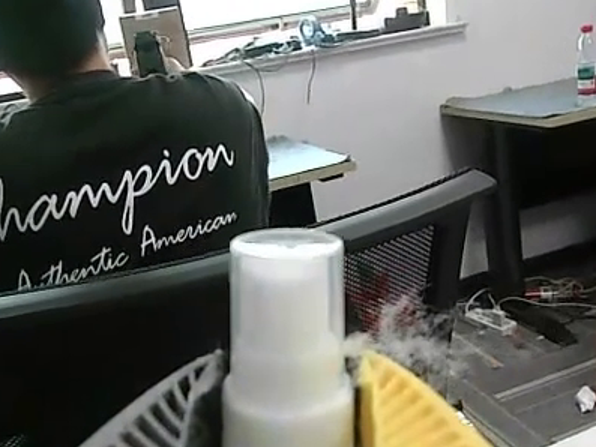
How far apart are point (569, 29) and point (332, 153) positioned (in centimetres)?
110.0

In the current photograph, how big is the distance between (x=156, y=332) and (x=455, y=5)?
1957 mm

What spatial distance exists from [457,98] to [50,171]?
5.543 ft

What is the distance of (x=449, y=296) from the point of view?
0.597 meters

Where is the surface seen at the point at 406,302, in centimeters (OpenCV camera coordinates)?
(9.0, 6.6, 56.3)

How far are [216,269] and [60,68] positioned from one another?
47.5 cm

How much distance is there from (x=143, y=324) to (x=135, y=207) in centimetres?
35.6

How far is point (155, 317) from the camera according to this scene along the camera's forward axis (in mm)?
432

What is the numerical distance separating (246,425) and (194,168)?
2.236 feet

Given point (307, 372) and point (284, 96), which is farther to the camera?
point (284, 96)

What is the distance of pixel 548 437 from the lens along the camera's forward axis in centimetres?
153.8

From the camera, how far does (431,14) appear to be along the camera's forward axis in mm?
2211

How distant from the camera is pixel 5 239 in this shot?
2.470ft

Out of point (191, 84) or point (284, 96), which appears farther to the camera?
point (284, 96)

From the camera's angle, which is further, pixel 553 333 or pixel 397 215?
pixel 553 333

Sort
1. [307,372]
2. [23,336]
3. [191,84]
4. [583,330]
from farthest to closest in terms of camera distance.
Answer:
[583,330] > [191,84] > [23,336] > [307,372]

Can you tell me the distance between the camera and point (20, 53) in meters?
0.760

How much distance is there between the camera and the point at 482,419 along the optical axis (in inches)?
64.91

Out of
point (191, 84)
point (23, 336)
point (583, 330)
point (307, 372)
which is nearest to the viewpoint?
point (307, 372)

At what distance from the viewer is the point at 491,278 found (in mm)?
2262

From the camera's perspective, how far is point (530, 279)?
2330mm

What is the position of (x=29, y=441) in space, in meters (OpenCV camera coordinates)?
(-0.195, 0.159, 0.493)

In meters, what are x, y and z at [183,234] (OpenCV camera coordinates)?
(-0.134, 0.013, 0.793)
